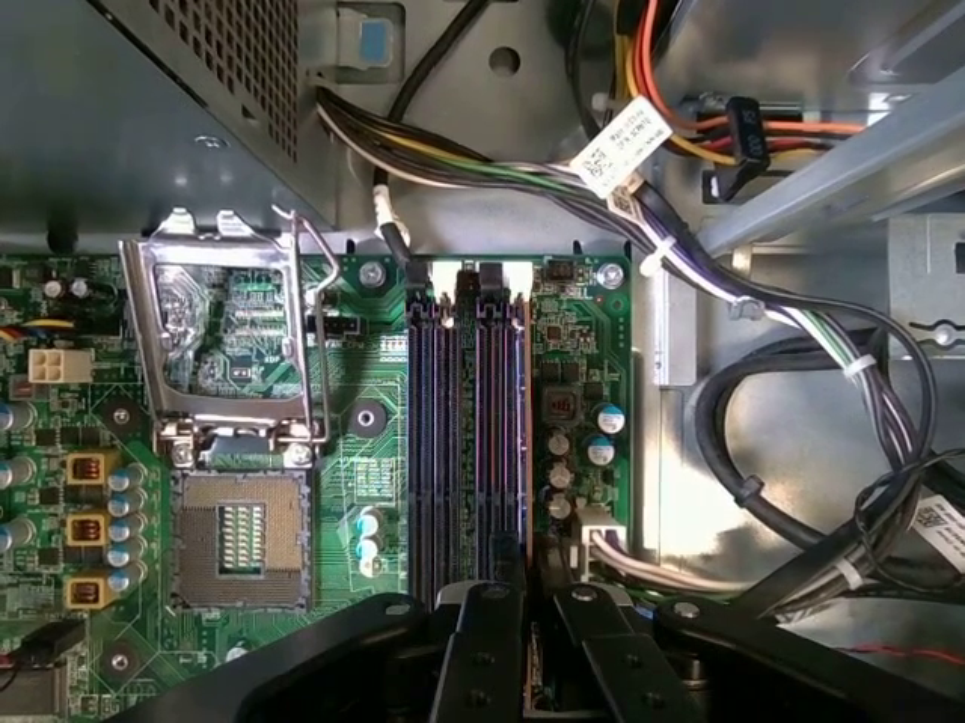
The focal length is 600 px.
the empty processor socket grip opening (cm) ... 4.0
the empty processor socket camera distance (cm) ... 18.1
